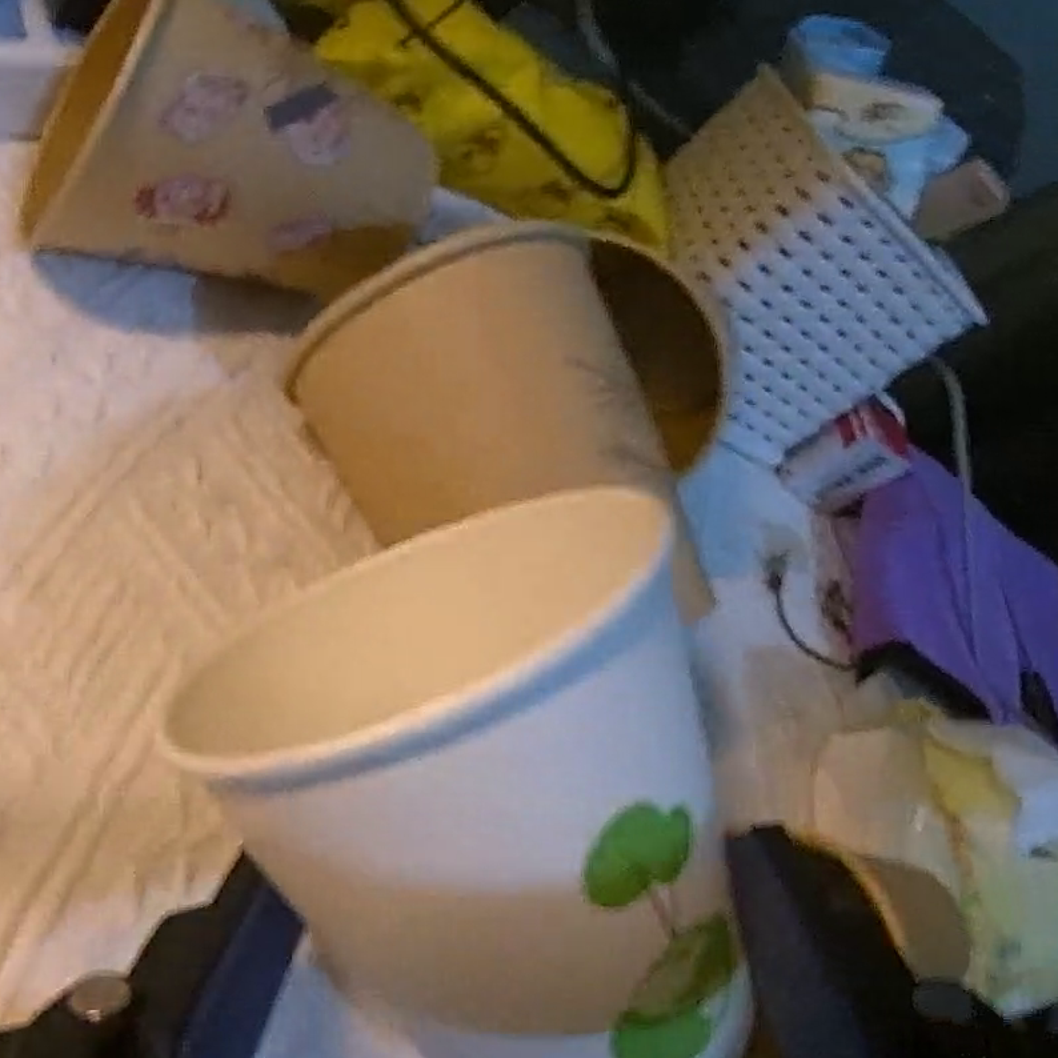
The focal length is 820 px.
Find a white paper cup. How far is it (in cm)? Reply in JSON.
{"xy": [457, 750], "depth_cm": 7.2}
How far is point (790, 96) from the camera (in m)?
0.223
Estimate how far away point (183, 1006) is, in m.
0.075
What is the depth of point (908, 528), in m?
0.314
